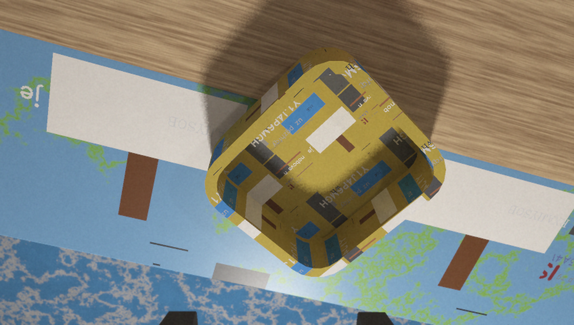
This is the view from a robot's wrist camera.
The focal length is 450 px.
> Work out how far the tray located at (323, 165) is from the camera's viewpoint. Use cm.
Relative to the camera, the tray located at (323, 165) sits at a depth of 25.1 cm.
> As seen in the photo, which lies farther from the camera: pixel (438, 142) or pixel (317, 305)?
Of pixel (438, 142) and pixel (317, 305), the one farther from the camera is pixel (317, 305).
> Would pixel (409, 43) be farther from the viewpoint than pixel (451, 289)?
no
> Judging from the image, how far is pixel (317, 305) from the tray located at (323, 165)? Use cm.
The straight-line distance between pixel (317, 305) and the tray located at (323, 165) is 93.1 cm.
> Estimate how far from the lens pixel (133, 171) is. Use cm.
From the look of it, pixel (133, 171) is 25.4 cm from the camera.
